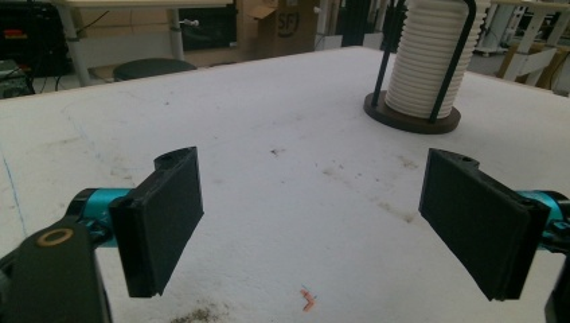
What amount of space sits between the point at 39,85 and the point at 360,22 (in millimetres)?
2194

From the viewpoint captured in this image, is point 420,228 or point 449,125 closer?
point 420,228

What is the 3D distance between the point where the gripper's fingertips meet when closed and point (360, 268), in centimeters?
7.5

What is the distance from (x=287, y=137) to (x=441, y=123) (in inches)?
6.59

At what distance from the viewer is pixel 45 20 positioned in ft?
6.203

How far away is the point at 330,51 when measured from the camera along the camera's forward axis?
25.81 inches

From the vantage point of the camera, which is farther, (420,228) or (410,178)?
(410,178)

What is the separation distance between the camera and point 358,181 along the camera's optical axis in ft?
0.754

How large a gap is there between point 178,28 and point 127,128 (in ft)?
5.315

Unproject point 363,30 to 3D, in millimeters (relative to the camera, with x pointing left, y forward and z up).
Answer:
(-549, 2035, 919)

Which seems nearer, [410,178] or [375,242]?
[375,242]

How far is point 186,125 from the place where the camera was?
0.289 m

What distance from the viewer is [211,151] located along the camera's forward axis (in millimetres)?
251

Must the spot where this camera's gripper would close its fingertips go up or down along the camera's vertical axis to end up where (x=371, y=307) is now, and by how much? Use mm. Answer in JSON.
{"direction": "down", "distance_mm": 63}

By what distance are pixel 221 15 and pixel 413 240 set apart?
2692 millimetres

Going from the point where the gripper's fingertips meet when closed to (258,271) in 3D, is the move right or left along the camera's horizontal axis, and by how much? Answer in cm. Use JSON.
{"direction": "left", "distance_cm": 2.3}

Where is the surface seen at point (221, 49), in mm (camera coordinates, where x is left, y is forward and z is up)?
(570, 2591, 1000)

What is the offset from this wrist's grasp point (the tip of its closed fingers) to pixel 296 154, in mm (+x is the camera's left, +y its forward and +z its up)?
(0, 144, 14)

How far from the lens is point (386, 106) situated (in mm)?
335

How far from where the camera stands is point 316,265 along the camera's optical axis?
15.8 centimetres

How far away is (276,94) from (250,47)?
2.462 m

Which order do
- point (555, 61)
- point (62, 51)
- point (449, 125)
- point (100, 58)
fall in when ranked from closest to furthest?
1. point (449, 125)
2. point (100, 58)
3. point (62, 51)
4. point (555, 61)

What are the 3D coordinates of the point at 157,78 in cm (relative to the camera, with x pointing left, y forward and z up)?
(17.8, 40.6, 11.6)

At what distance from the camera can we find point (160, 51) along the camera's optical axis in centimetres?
184.1

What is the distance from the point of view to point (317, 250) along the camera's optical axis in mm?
167

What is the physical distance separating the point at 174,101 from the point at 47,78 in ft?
7.595

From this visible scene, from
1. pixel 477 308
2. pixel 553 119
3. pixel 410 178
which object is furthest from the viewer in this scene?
pixel 553 119
